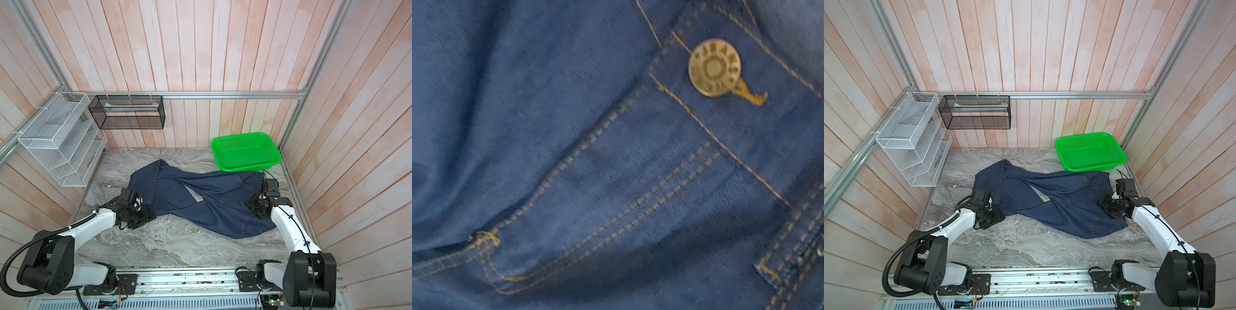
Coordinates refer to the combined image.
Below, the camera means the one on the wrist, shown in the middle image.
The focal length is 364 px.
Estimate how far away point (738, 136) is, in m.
0.156
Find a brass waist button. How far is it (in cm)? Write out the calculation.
Location: (713, 67)
Opposite edges: (702, 94), (741, 66)
Span in pixels = sqrt((741 - 702)**2 + (94 - 66)**2) = 48 px
Actual span ~ 1.8 cm
Distance from the camera = focal length * actual span / span in pixels = 364 * 1.8 / 48 = 13.7 cm
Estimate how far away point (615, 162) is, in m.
0.185
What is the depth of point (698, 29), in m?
0.153
